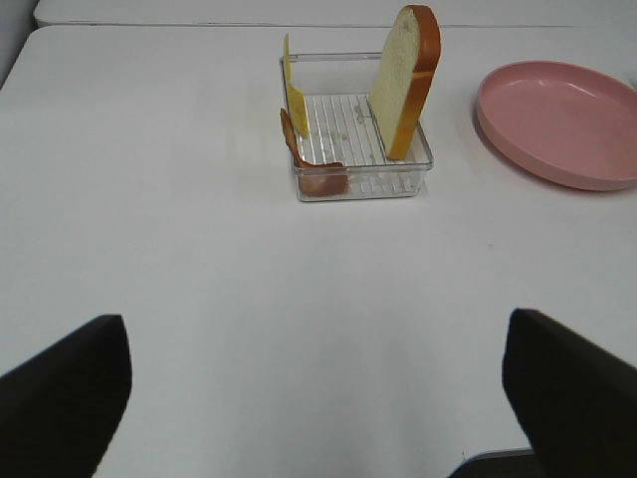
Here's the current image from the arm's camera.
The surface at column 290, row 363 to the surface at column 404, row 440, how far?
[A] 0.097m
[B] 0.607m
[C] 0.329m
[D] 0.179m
[A] 0.097m
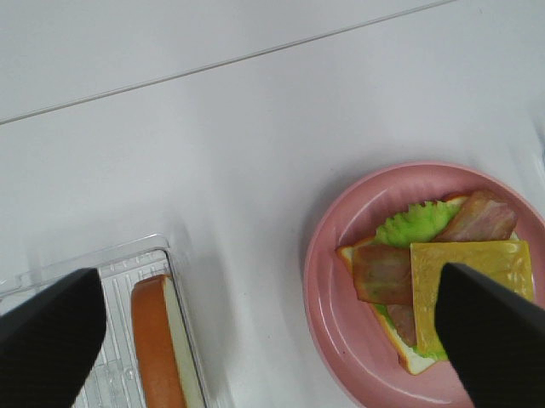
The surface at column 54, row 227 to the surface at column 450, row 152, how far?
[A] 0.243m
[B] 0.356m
[B] 0.356m
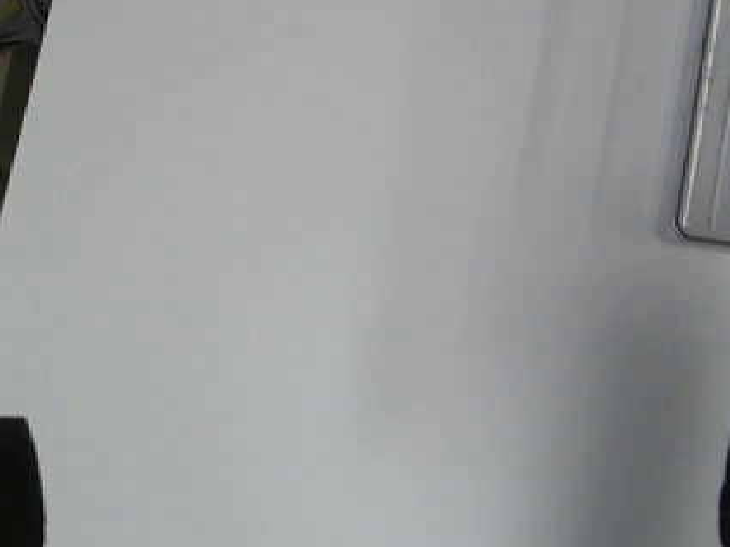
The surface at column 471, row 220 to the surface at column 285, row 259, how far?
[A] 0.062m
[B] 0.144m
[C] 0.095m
[C] 0.095m
